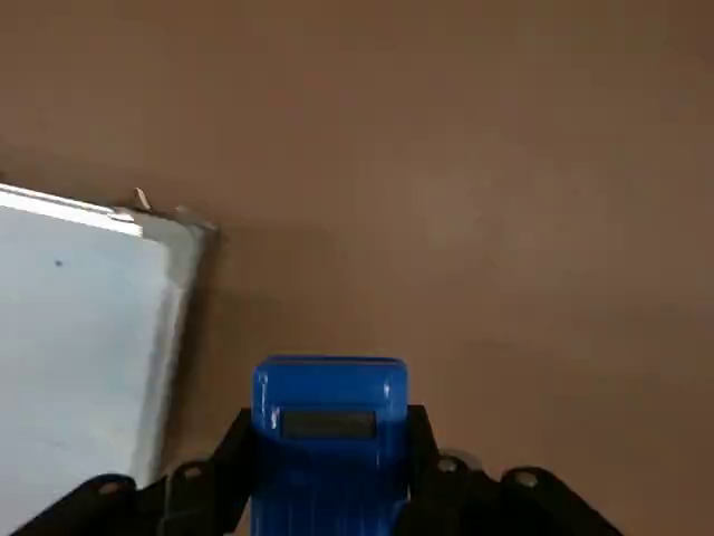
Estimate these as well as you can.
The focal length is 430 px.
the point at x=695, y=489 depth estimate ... 14 inches
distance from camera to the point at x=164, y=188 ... 12 inches
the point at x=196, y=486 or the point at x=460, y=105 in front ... The point at x=196, y=486
